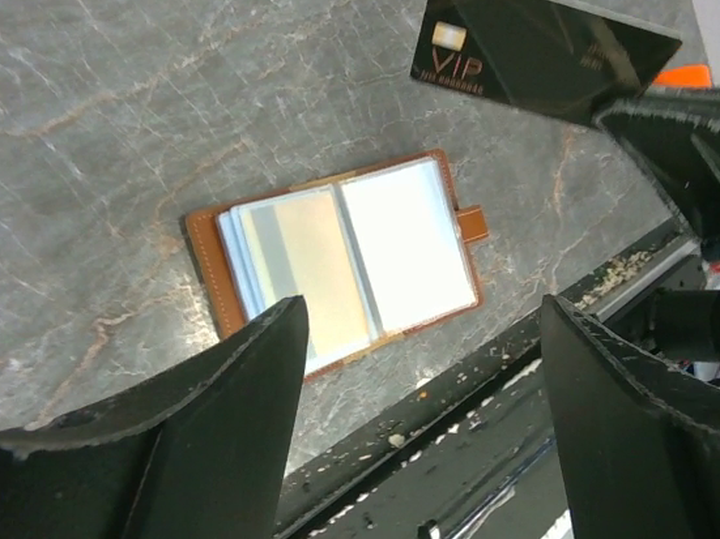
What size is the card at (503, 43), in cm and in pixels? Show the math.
True span ≈ 8.4 cm
Opposite edges: (423, 22), (648, 83)
Span in the image = sqrt((648 - 423)^2 + (83 - 22)^2) = 233 px
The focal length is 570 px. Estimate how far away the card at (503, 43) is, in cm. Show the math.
Distance from the camera = focal length * true span / span in the image = 570 * 8.4 / 233 = 20.5 cm
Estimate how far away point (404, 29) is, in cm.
37.8
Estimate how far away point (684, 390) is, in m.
0.085
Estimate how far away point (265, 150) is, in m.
0.309
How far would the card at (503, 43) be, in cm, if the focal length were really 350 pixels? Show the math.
Distance from the camera = focal length * true span / span in the image = 350 * 8.4 / 233 = 12.6 cm
